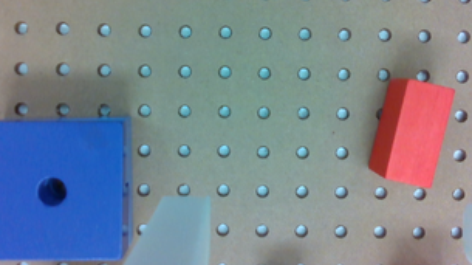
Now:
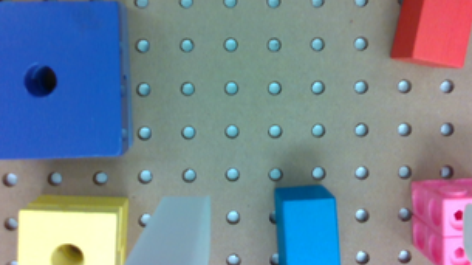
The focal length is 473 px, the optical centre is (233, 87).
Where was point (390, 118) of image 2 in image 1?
[367, 221]
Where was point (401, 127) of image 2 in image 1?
[377, 230]
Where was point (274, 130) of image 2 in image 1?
[261, 230]
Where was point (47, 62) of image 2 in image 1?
[57, 175]
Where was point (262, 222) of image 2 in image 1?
out of view
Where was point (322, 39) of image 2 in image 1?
[307, 148]
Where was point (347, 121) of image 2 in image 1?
[328, 223]
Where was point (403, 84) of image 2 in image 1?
[379, 190]
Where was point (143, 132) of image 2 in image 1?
[142, 227]
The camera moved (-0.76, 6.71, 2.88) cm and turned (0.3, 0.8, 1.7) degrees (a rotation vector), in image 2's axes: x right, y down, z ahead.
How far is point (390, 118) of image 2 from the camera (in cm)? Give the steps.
Same point in image 1: (367, 221)
Lens distortion: small
Without the rotation = (367, 221) rotated by (-0.3, -0.8, -1.7) degrees = (364, 219)
Parallax in y = 219 − 118 = 101 px
Pixels from centre = 219 − 87 = 132 px
Depth = (focal length × move down − pixels from centre × move ahead) / parallax = (473 × 6.71 − 132 × 2.88) / 101 = (3173.83 − 380.16) / 101 = 2793.67 / 101 = 27.7 cm
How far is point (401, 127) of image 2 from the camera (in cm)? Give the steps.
Same point in image 1: (377, 230)
Lens distortion: small
Without the rotation = (377, 230) rotated by (-0.3, -0.8, -1.7) degrees = (374, 228)
Parallax in y = 228 − 127 = 101 px
Pixels from centre = 228 − 87 = 141 px
Depth = (focal length × move down − pixels from centre × move ahead) / parallax = (473 × 6.71 − 141 × 2.88) / 101 = (3173.83 − 406.08) / 101 = 2767.75 / 101 = 27.4 cm
